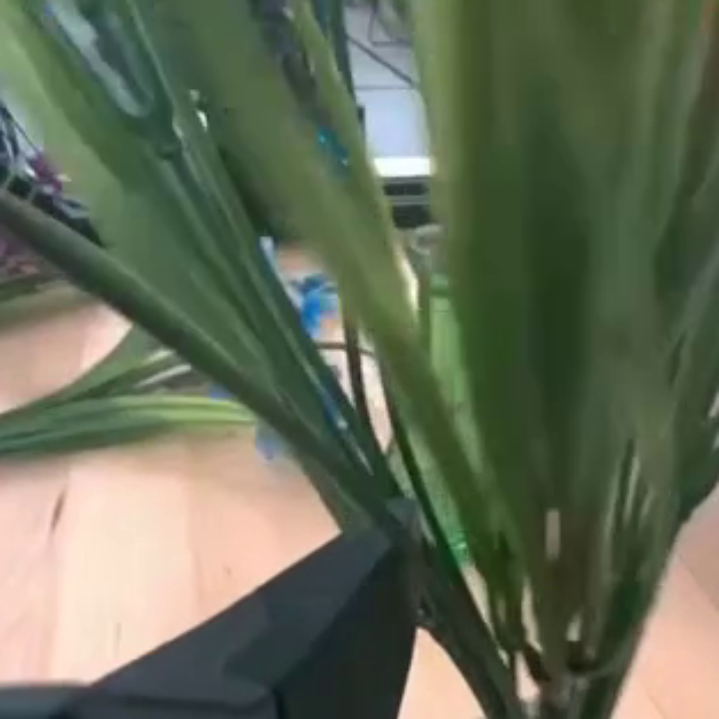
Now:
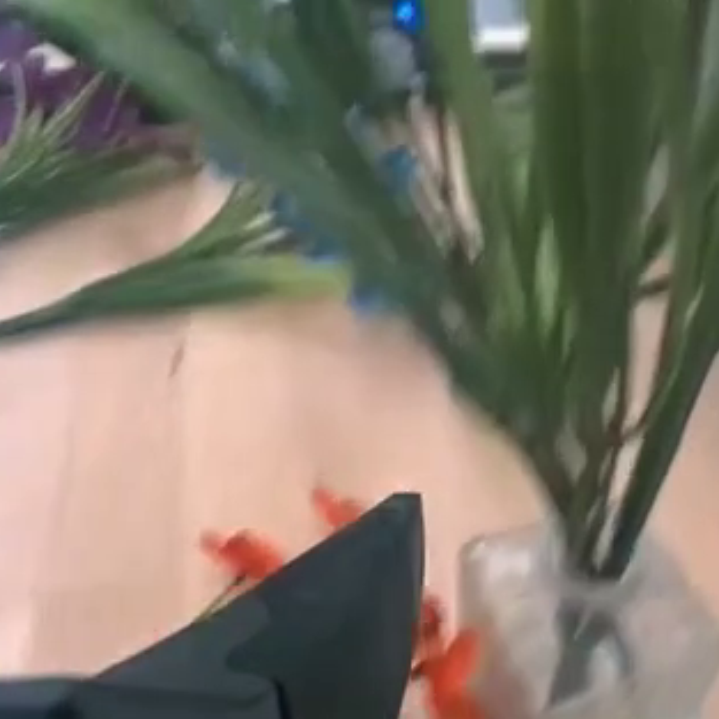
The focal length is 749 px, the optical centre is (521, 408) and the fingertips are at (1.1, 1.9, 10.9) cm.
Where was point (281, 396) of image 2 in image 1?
[175, 553]
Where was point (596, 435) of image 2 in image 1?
[550, 655]
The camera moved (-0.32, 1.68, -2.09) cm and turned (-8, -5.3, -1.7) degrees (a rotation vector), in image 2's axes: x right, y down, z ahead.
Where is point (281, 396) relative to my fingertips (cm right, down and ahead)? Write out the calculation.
Same point in image 1: (175, 553)
Lens distortion: small
Corrected for the turn = (175, 553) rotated by (8, 5.3, 1.7) degrees = (258, 435)
Parallax in y = 435 − 396 = 39 px
Pixels from centre = 435 − 408 = 27 px
Depth = (focal length × move down − pixels from centre × move ahead) / parallax = (749 × 1.68 − 27 × (-2.09)) / 39 = (1258.32 − (-56.43)) / 39 = 1314.75 / 39 = 33.7 cm
Right of the camera = (x − centre x) × depth / focal length = (281 − 521) × 33.7 / 749 = -10.8 cm
Down from the camera = (y − centre y) × depth / focal length = (396 − 408) × 33.7 / 749 = -0.5 cm
Offset = (right, down, depth) − fingertips = (-10.8, -0.5, 33.7) − (1.1, 1.9, 10.9) = (-11.9, -2.4, 22.8) cm
Between the fingers? no
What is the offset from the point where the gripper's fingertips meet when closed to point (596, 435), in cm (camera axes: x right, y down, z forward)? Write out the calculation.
Same point in image 1: (550, 655)
Lens distortion: small
Corrected for the turn = (550, 655) rotated by (8, 5.3, 1.7) degrees = (612, 546)
Parallax in y = 546 − 435 = 111 px
Pixels from centre = 546 − 408 = 138 px
Depth = (focal length × move down − pixels from centre × move ahead) / parallax = (749 × 1.68 − 138 × (-2.09)) / 111 = (1258.32 − (-288.42)) / 111 = 1546.74 / 111 = 13.9 cm
Right of the camera = (x − centre x) × depth / focal length = (596 − 521) × 13.9 / 749 = 1.4 cm
Down from the camera = (y − centre y) × depth / focal length = (435 − 408) × 13.9 / 749 = 0.5 cm
Offset = (right, down, depth) − fingertips = (1.4, 0.5, 13.9) − (1.1, 1.9, 10.9) = (0.3, -1.4, 3.0) cm
Between the fingers? no
